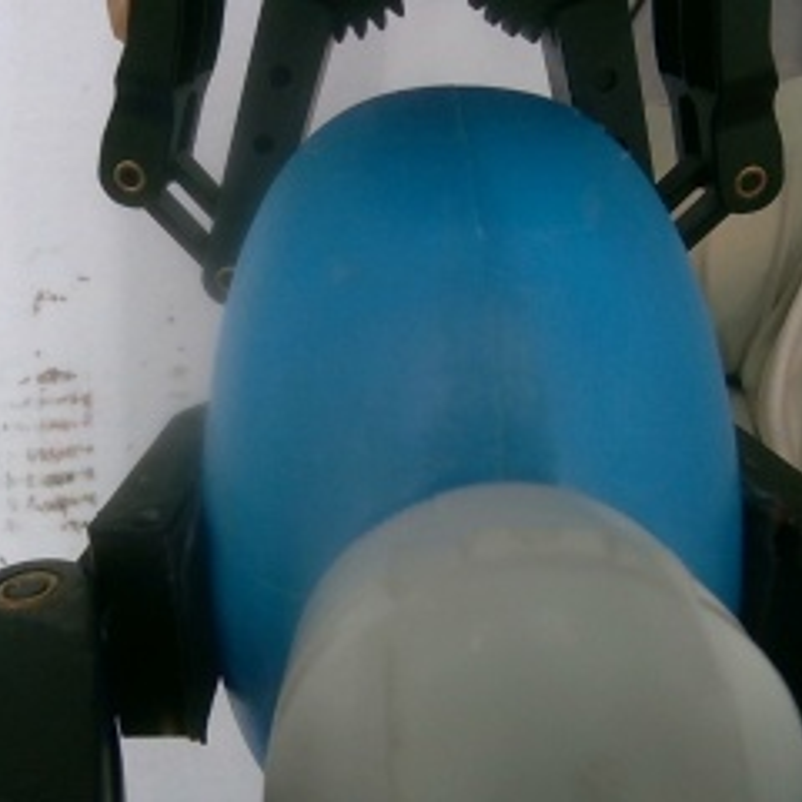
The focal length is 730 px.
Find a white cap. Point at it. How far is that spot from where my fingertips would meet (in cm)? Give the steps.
Where the fingertips would meet: at (440, 444), depth ≈ 11.2 cm
White cap: at (522, 666), depth ≈ 5.2 cm
Ahead = object depth − fingertip depth = 5.2 − 11.2 = -6.0 cm
Right of the fingertips ≈ 0.0 cm
Down from the fingertips ≈ 1.3 cm
Total distance = √(ahead² + right² + down²) = √((-6.0)² + 0.0² + 1.3²) = 6.1 cm
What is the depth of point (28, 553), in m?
0.323
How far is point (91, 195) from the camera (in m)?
0.314
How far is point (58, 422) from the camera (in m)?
0.320
